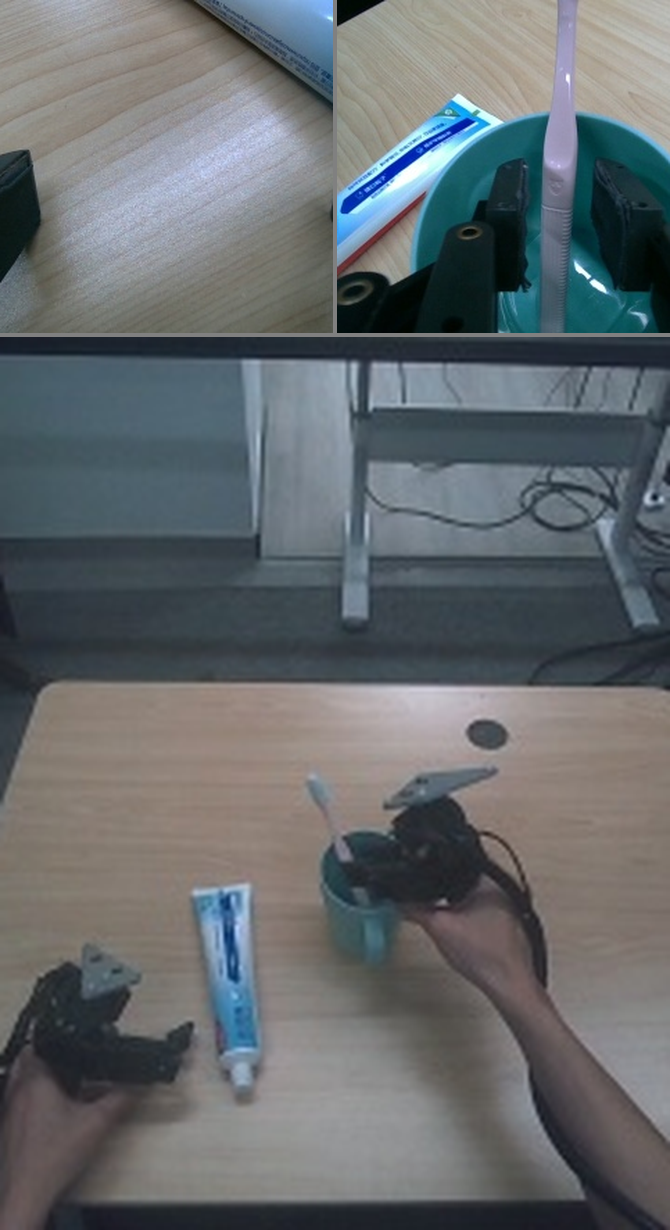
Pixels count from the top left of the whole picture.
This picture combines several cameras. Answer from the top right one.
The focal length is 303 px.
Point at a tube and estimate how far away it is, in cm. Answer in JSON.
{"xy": [391, 187], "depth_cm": 19.6}
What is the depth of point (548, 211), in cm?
8.5
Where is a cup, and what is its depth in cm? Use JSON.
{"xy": [656, 181], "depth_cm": 10.3}
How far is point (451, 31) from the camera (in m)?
0.320
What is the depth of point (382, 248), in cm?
20.3
